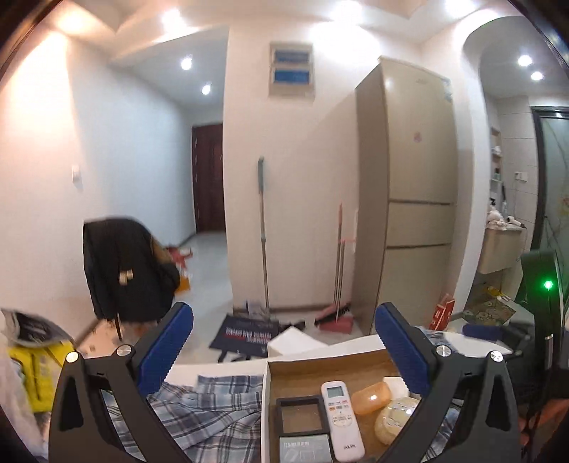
Operator: Estimate depth: the point at column 427, row 202. (Unit: feet) Reply in plain English.
Robot: Around 3.3ft.
Operator: The point at column 336, row 190 and the point at column 197, row 189: which one is nearer to the camera? Reply in plain English.
Robot: Pretty sure it's the point at column 336, row 190.
Operator: Tell me how far it is between the point at column 197, row 189 and the point at column 427, row 202. (Unit: feet) Reply in plain English.
Robot: I get 13.0ft.
Operator: Where along the depth axis is the point at column 317, row 69, counting from the camera (feet)? Reply in plain English.
Robot: Approximately 4.0ft.
